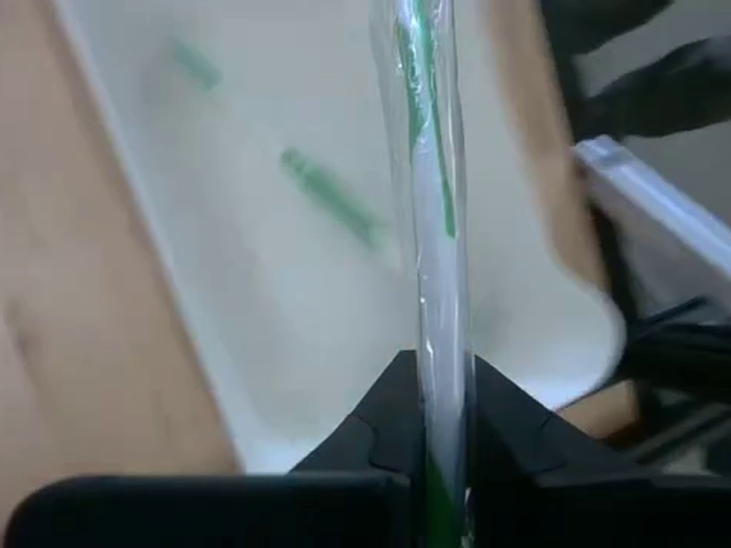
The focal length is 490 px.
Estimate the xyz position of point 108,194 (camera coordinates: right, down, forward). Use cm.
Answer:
(-10.6, -3.3, 21.0)

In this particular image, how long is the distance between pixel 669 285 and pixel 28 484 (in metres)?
0.298

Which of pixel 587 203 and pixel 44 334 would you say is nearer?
pixel 44 334

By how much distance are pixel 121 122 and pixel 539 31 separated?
216 mm

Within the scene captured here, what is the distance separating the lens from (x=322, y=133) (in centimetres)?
22.6

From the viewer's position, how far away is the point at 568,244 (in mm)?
267

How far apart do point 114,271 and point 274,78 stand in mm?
108

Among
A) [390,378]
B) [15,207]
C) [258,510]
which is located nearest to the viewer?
[258,510]

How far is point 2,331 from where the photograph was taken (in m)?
0.200

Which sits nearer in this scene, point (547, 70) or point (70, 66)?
point (70, 66)

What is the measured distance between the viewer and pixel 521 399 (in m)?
0.078

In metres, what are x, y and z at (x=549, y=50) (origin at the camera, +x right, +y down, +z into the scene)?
(0.102, -0.123, 0.267)

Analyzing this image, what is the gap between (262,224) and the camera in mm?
221

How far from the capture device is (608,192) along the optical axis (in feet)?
0.826

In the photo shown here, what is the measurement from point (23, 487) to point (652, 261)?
29.9 cm

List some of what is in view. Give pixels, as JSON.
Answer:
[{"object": "green toothbrush", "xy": [431, 183]}]

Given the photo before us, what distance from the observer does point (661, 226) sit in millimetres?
226

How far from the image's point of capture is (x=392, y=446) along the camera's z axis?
0.064 meters
